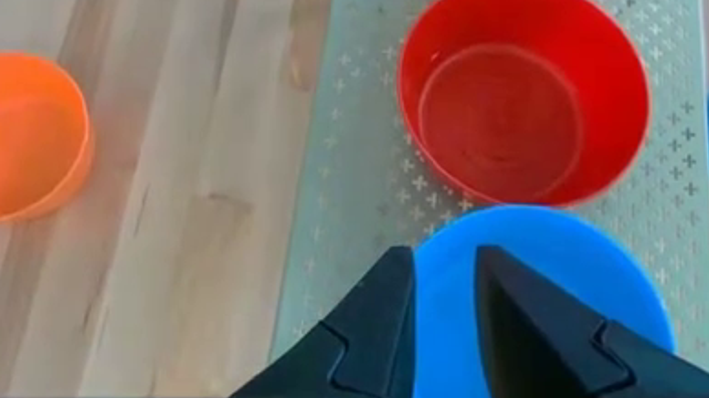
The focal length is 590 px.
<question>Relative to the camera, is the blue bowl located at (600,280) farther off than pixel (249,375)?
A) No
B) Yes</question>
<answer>A)</answer>
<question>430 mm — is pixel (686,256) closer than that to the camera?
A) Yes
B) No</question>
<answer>A)</answer>
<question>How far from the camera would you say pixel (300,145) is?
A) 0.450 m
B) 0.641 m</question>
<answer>A)</answer>
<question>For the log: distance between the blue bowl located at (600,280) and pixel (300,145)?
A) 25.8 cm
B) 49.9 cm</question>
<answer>A)</answer>
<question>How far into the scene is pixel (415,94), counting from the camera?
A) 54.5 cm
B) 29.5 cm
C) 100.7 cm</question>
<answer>B)</answer>
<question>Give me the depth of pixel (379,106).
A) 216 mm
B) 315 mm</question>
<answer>B)</answer>
